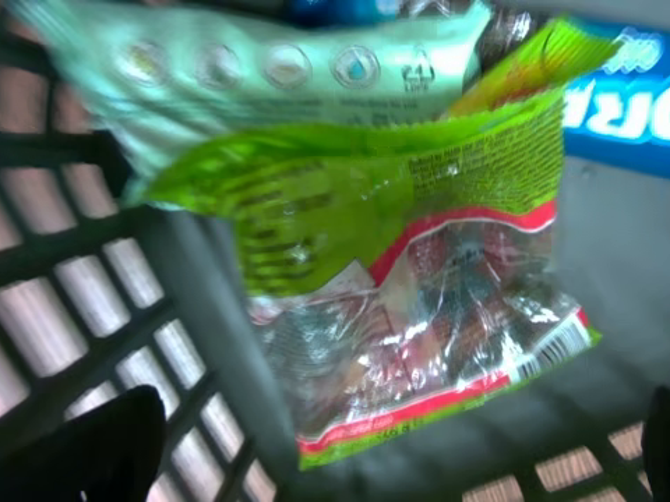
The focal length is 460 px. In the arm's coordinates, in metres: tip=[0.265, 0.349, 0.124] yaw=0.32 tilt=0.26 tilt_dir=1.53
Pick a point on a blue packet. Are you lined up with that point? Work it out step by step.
Blue packet: pixel (669, 113)
Spot straight below the gripper: (372, 278)
Error right in the image ≈ 0.107 m
Error up in the image ≈ 0.068 m
Image right, in the arm's axes = (cos(yaw), sin(yaw)) = (cos(0.32), sin(0.32)) = (0.949, 0.315)
Image up, in the arm's axes = (-sin(yaw), cos(yaw)) = (-0.315, 0.949)
Move = error right × image right + error up × image up = 0.107 × (0.949, 0.315) + 0.068 × (-0.315, 0.949) = (0.080, 0.098) m
New position = tip + move = (0.265, 0.349) + (0.080, 0.098) = (0.345, 0.447) m
Length of the move = √(0.080² + 0.098²) = 0.127 m
Lined up (within 0.02 m)? 0.127 ≥ 0.02, so no
